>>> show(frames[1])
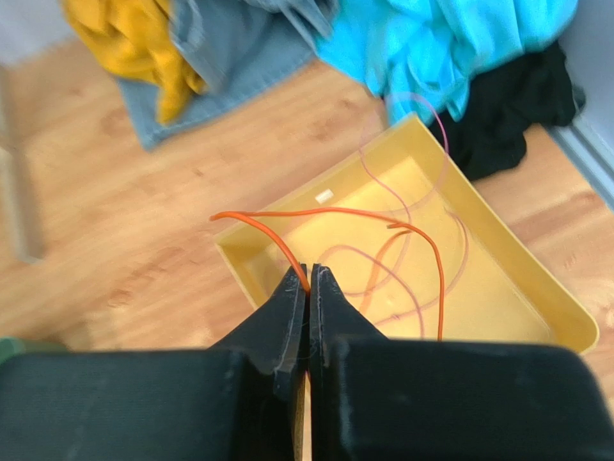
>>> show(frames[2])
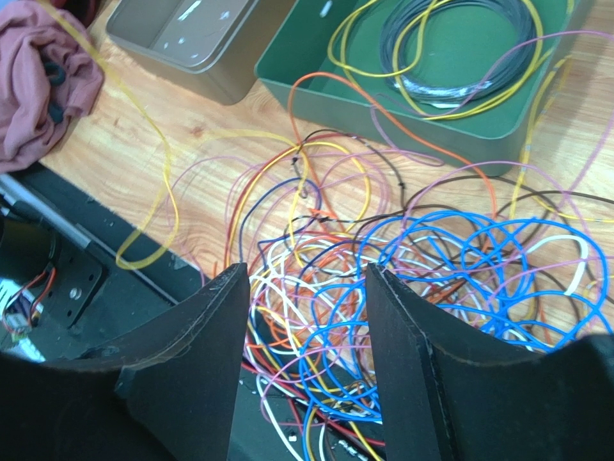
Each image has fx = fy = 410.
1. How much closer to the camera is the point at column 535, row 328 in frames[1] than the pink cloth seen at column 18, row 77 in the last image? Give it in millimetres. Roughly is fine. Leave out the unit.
180
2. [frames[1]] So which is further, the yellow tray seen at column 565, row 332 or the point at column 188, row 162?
point at column 188, row 162
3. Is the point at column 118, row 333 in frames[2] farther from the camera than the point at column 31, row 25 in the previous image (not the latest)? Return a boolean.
False
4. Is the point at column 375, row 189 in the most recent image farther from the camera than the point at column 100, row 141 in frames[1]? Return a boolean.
False
